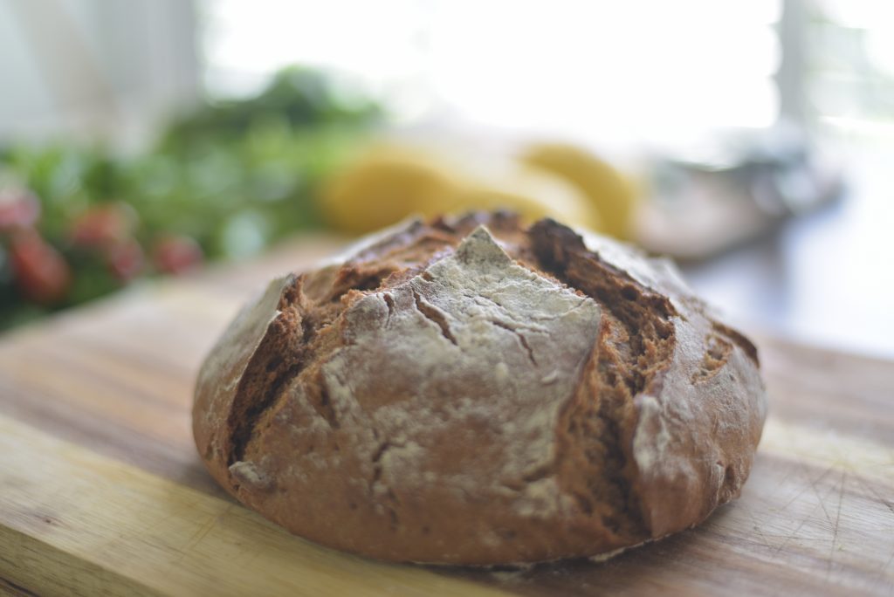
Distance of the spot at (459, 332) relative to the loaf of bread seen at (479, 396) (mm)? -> 26
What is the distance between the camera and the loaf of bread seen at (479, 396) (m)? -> 0.477
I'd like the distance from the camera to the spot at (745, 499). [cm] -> 52.2
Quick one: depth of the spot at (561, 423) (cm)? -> 47.6
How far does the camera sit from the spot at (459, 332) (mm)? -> 489
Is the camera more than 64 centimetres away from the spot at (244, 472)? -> No
